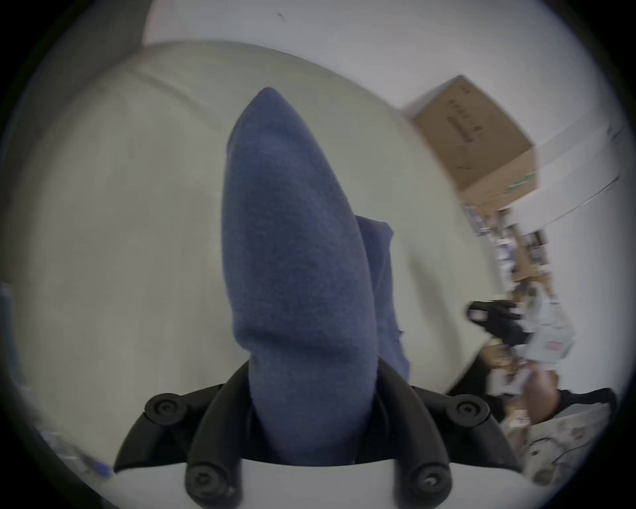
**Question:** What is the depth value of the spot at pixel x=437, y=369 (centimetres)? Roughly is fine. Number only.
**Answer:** 24

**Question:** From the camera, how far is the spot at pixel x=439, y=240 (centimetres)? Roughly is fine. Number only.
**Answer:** 38

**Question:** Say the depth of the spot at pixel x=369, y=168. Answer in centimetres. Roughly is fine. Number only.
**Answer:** 33

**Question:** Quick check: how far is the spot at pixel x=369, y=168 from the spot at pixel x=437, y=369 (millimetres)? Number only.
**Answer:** 392

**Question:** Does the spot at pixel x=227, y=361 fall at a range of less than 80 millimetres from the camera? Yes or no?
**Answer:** No.

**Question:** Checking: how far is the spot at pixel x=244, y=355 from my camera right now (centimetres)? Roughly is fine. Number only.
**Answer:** 14

